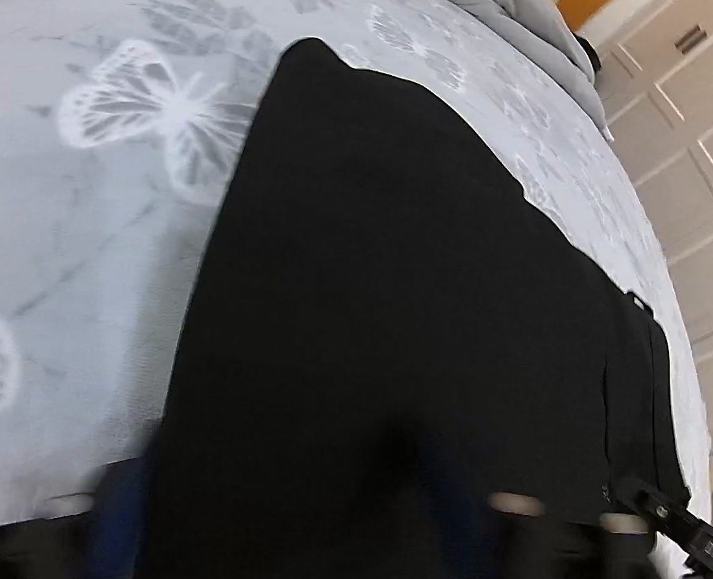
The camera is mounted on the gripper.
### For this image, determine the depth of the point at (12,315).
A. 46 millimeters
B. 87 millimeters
B. 87 millimeters

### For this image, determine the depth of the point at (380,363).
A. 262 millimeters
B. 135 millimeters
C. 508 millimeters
B. 135 millimeters

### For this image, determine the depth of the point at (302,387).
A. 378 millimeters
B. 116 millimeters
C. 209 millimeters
B. 116 millimeters

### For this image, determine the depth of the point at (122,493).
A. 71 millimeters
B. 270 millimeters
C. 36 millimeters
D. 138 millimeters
A. 71 millimeters

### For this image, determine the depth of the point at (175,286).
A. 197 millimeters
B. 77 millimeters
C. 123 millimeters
C. 123 millimeters

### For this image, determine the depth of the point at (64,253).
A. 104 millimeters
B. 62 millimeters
A. 104 millimeters

